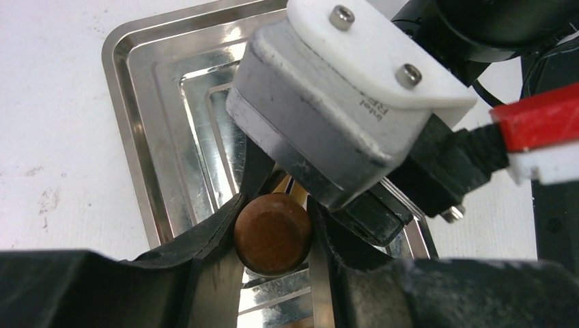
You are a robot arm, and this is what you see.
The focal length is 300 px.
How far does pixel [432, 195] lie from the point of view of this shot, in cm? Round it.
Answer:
~7 cm
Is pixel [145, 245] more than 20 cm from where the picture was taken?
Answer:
Yes
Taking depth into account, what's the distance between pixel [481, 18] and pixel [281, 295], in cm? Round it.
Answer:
~26 cm
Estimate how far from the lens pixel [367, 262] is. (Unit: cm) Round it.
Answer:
~7 cm
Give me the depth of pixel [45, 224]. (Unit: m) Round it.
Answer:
~0.28 m
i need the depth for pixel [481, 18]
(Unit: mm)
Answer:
~105 mm
